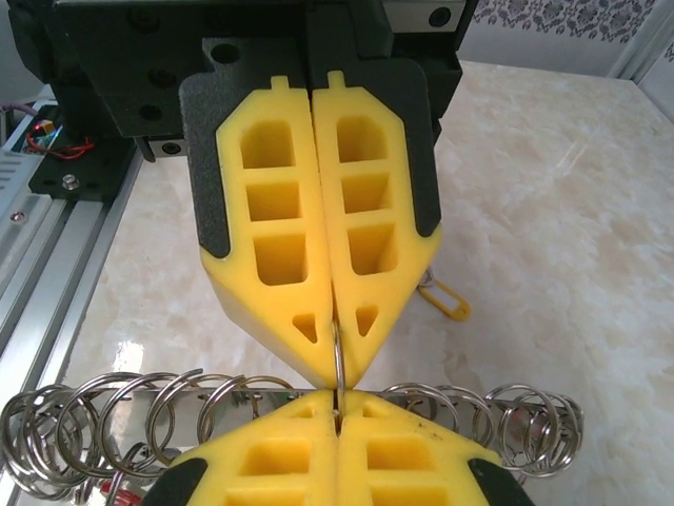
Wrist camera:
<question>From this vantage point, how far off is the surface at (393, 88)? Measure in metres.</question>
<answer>About 0.091 m.</answer>
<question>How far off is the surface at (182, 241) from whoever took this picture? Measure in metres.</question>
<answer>About 0.350 m.</answer>
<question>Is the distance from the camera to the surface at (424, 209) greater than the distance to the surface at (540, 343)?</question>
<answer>No.</answer>
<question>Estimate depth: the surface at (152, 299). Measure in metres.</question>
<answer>About 0.313 m.</answer>
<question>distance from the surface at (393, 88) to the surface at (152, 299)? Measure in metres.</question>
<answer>About 0.278 m.</answer>
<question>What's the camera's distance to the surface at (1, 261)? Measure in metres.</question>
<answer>About 0.315 m.</answer>
